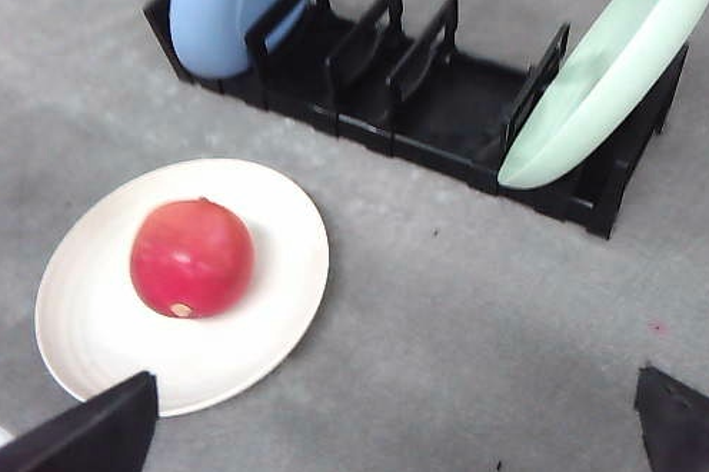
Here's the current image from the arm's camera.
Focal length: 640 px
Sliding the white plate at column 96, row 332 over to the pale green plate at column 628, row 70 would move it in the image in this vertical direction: up.
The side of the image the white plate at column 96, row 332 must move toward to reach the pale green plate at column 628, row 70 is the right.
